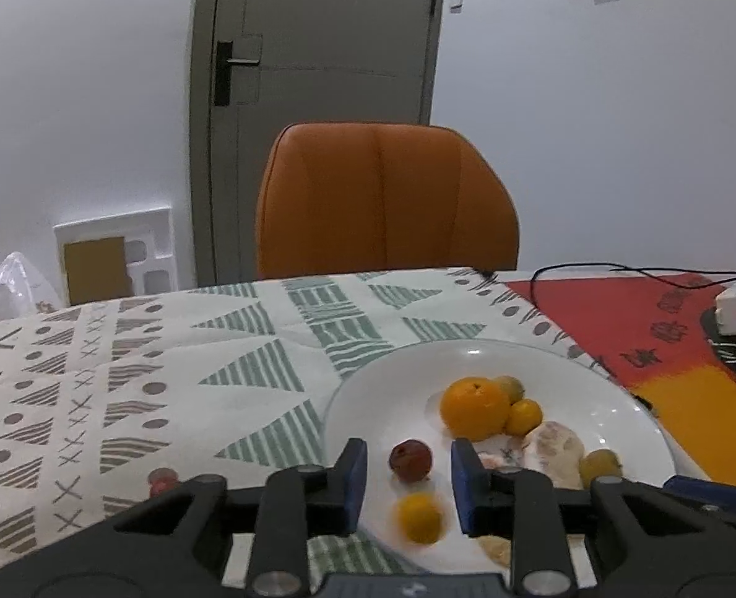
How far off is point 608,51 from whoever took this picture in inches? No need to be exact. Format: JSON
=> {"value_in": 33}
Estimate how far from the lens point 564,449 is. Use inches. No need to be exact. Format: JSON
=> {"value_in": 10}
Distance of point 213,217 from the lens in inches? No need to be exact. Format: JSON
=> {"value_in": 63}
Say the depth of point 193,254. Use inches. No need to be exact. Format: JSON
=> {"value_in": 64}
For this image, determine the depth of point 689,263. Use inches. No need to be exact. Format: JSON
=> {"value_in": 29}
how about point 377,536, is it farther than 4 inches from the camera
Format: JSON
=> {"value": true}
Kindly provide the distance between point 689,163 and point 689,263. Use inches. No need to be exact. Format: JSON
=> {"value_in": 8}
